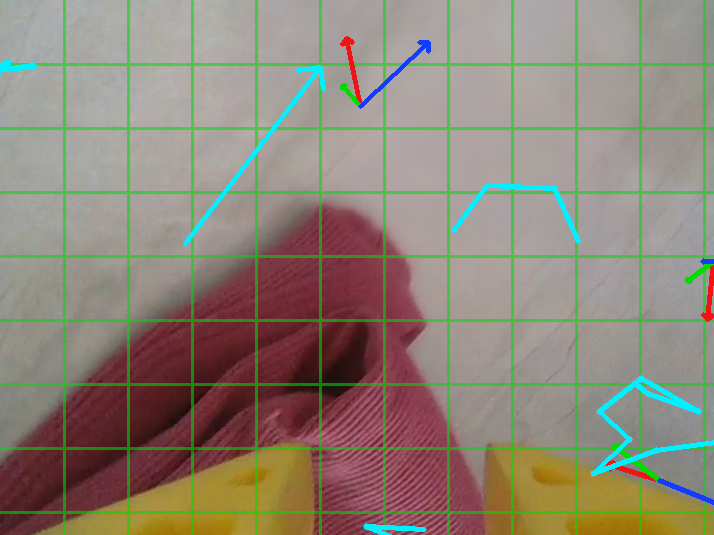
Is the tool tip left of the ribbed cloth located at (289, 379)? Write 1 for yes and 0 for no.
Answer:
0
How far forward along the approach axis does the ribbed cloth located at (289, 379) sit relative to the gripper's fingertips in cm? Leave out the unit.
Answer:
5.5
